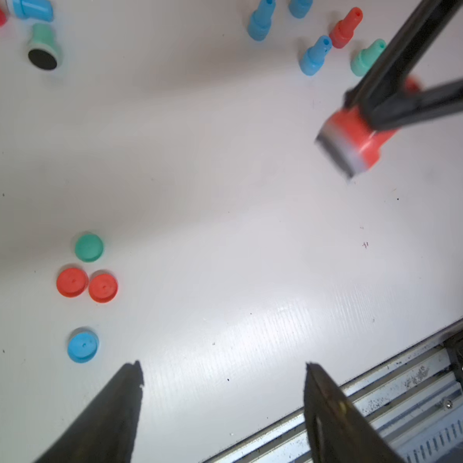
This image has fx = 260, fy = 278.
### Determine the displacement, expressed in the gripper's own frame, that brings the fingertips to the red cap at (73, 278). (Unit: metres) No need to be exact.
0.14 to the left / 0.06 down / 0.14 forward

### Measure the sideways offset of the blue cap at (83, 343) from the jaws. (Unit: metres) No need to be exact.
0.13 to the left

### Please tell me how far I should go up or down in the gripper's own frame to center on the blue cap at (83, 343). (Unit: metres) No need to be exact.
0.11 down

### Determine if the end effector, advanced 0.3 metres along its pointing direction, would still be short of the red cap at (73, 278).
No.

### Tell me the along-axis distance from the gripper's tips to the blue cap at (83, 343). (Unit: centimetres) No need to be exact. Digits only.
11

